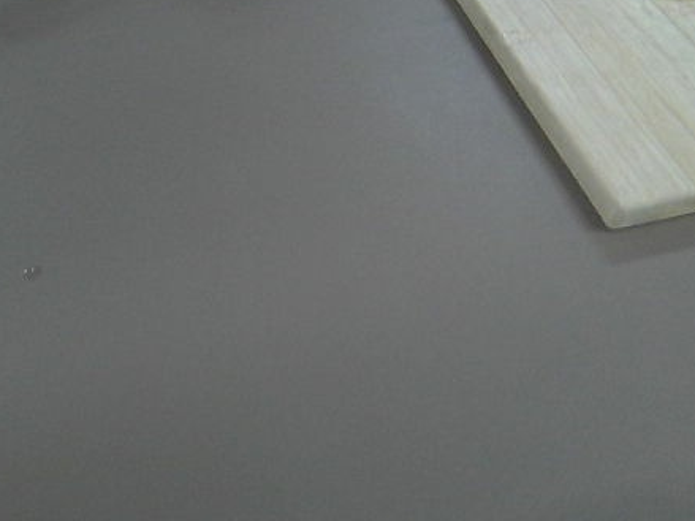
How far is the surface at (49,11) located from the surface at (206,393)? 12.7 in
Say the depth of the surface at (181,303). 13.4 in
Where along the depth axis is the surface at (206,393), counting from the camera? 12.2 in
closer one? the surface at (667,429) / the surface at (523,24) the surface at (667,429)
